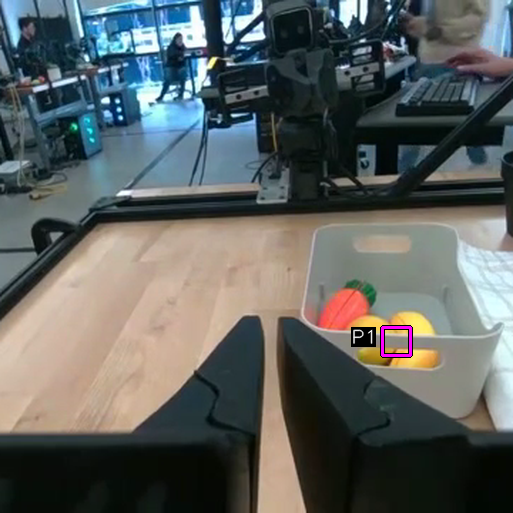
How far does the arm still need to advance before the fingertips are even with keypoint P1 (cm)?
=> 17.4 cm.
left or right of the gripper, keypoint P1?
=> Right.
